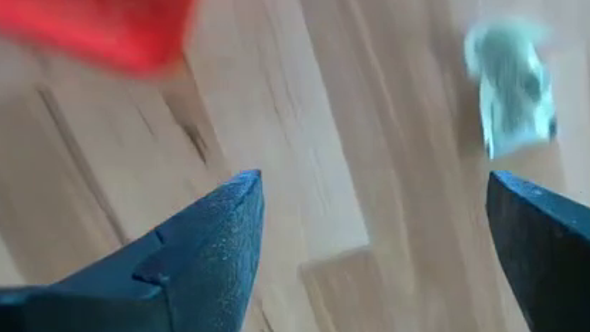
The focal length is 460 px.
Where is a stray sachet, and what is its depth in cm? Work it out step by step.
Position in the image: (505, 65)
Opposite edges: (500, 23), (520, 147)
Size in pixels = sqrt((520 - 500)**2 + (147 - 23)**2) = 126 px
Real size ~ 5.1 cm
Distance from the camera = focal length * real size / size in pixels = 460 * 5.1 / 126 = 18.6 cm
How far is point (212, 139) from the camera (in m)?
0.175
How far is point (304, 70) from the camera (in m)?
0.174
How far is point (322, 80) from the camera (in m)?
0.176
